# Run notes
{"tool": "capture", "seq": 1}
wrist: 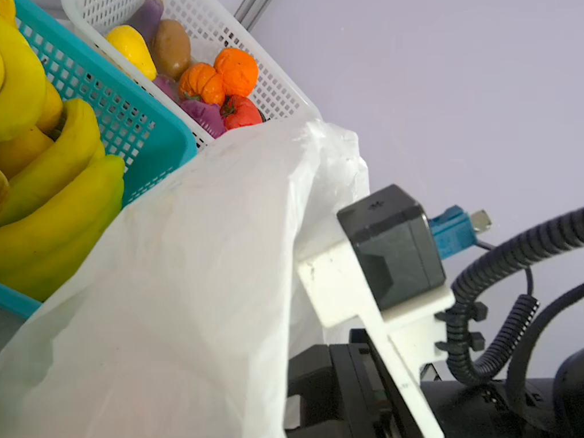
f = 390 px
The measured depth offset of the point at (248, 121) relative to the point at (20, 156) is 26.8 centimetres.
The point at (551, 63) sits 57.4 centimetres from the camera.
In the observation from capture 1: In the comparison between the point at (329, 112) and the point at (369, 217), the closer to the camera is the point at (369, 217).
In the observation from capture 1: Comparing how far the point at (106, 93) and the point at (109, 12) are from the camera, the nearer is the point at (106, 93).
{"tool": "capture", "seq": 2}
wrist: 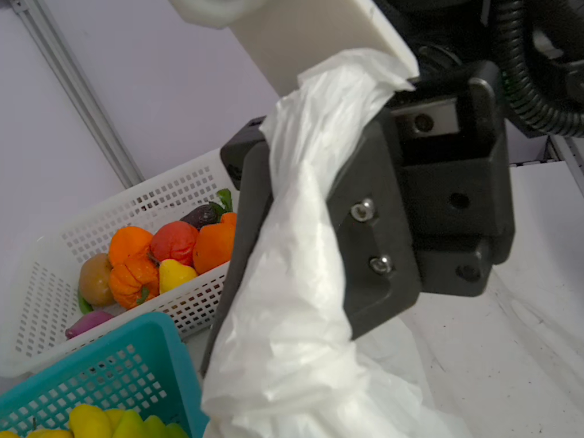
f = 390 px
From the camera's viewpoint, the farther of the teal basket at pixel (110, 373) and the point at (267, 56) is the teal basket at pixel (110, 373).
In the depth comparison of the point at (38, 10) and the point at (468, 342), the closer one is the point at (468, 342).
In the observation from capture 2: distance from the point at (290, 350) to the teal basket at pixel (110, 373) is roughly 37.5 centimetres
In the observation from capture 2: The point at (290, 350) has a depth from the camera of 8.1 centimetres.
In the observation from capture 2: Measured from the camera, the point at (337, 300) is 8.6 centimetres away.
